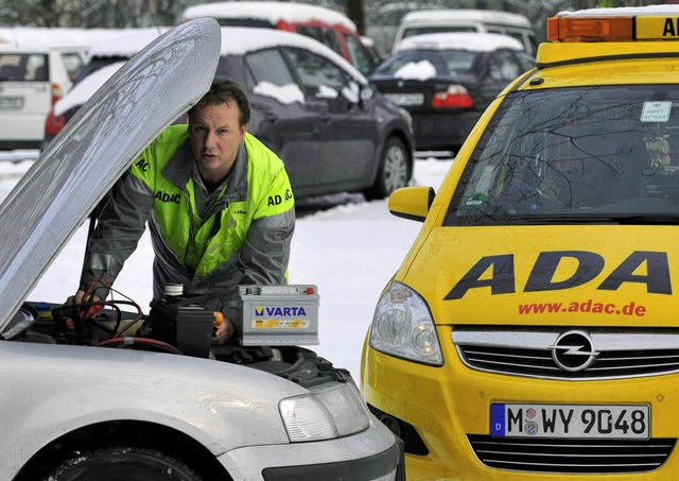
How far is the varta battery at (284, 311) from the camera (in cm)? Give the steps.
Edges: (242, 315), (319, 315)
Physical size: about 21.4 cm
Apparent size = 319 - 242 = 77 px
Focal length: about 2290 px
Distance = focal length * physical size / apparent size = 2290 * 21.4 / 77 = 636.4 cm
